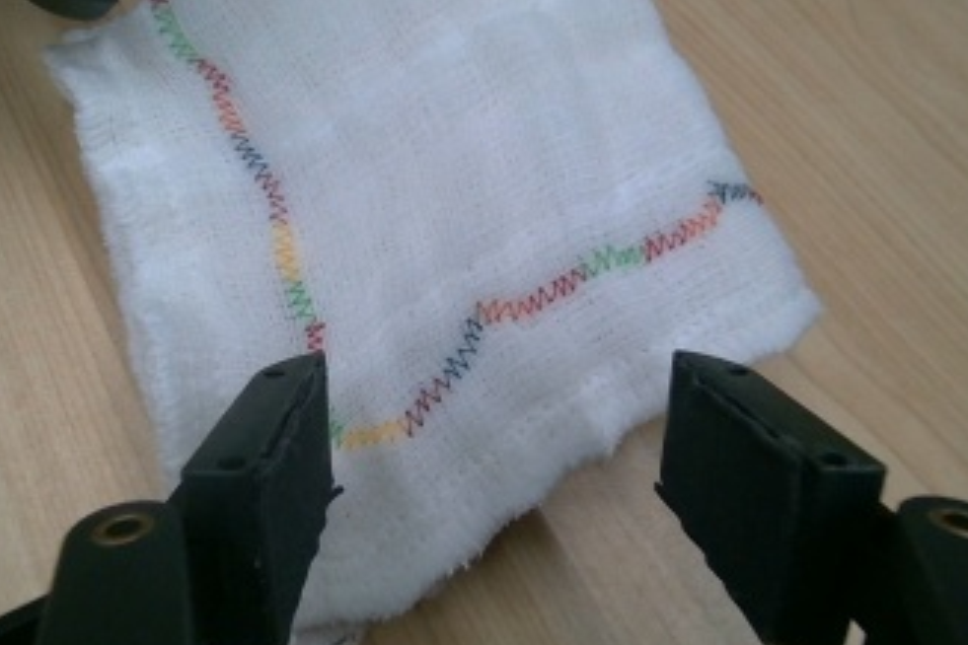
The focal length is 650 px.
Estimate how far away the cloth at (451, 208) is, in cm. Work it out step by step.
Actual span ≈ 12.7 cm
Edge pixels: (140, 379), (691, 78)
Span in pixels = √((691 - 140)² + (379 - 78)²) = 628 px
Depth = focal length · actual span / span in pixels = 650 · 12.7 / 628 = 13.1 cm
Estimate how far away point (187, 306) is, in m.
0.12
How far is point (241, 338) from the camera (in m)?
0.12
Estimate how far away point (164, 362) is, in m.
0.11
